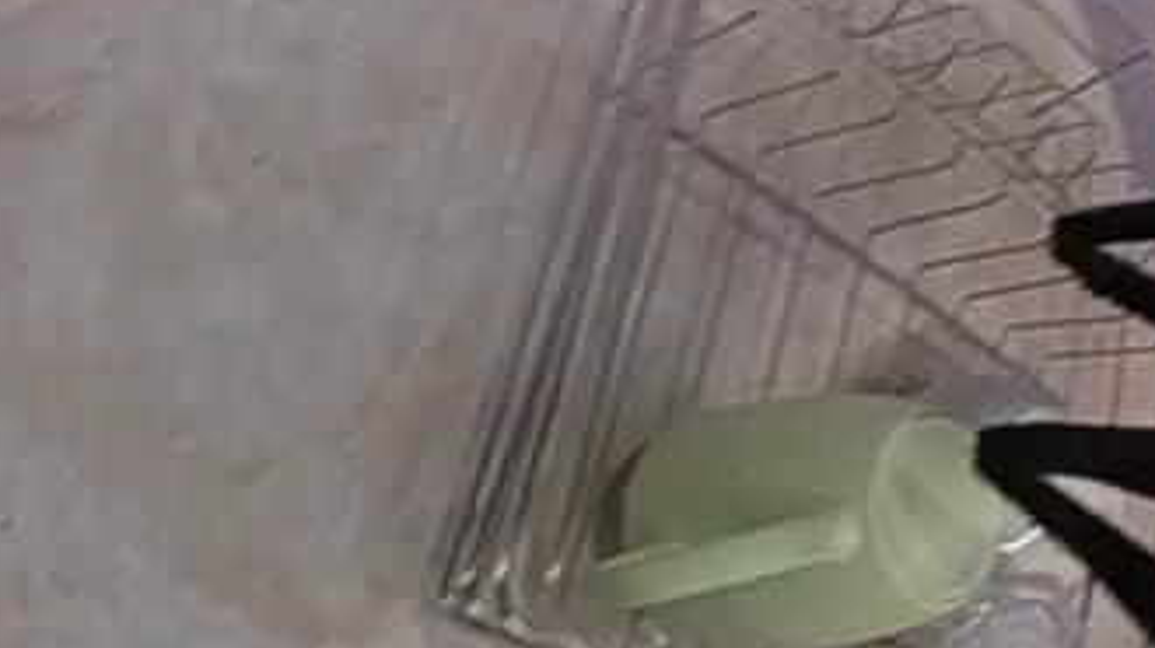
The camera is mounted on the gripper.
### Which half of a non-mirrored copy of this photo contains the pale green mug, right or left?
right

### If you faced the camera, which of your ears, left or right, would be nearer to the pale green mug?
left

